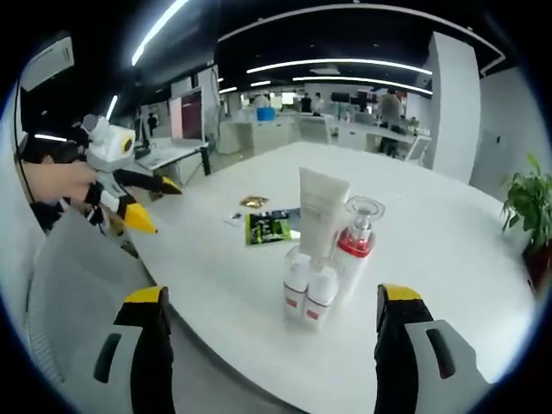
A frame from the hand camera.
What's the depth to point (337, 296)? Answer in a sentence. The camera sees point (337, 296) at a depth of 0.211m.
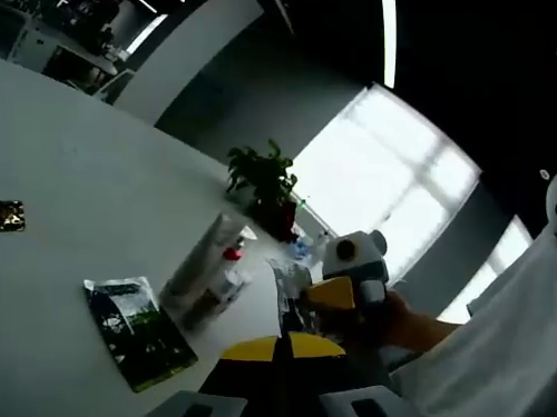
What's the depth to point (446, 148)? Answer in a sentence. The camera sees point (446, 148) at a depth of 2.103m.
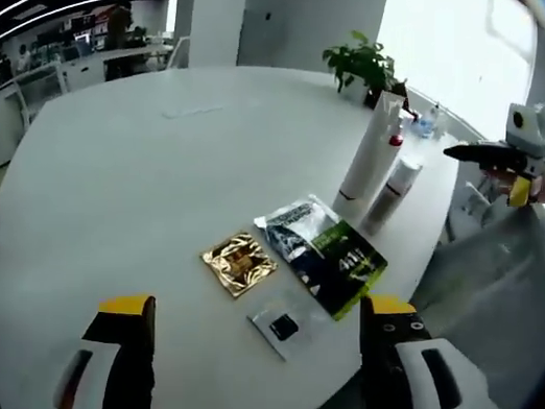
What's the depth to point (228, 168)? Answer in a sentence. The camera sees point (228, 168) at a depth of 0.352m.
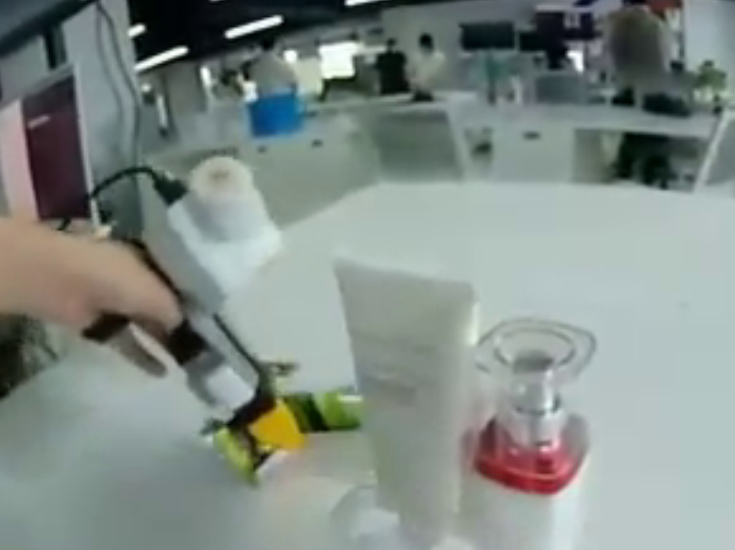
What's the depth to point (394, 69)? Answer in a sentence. The camera sees point (394, 69) at a depth of 4.988m.
